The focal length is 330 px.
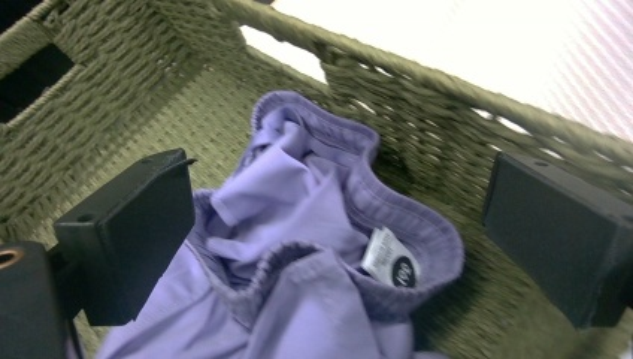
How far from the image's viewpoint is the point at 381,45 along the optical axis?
30.4cm

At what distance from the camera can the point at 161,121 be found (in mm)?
320

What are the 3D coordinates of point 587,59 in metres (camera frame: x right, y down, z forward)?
(0.209, -0.093, 0.248)

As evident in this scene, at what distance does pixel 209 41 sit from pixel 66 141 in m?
0.167

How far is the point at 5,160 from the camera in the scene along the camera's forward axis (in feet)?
0.910

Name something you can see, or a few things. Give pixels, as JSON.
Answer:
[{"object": "garment", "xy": [299, 225]}]

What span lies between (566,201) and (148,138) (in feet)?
1.092

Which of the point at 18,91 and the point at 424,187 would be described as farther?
the point at 18,91

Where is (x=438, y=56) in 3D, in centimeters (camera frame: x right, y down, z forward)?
(10.7, -10.9, 28.4)

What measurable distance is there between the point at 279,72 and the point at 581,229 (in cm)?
21.5

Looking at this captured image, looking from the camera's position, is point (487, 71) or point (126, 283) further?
point (487, 71)

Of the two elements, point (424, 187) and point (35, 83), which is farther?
point (35, 83)

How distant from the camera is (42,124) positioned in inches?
11.19

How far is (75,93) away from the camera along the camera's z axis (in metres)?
0.290

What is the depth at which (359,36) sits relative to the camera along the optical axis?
12.31 inches

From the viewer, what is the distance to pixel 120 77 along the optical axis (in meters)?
0.307

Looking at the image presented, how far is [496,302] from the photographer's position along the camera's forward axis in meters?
0.204

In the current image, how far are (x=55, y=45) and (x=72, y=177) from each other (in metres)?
0.121
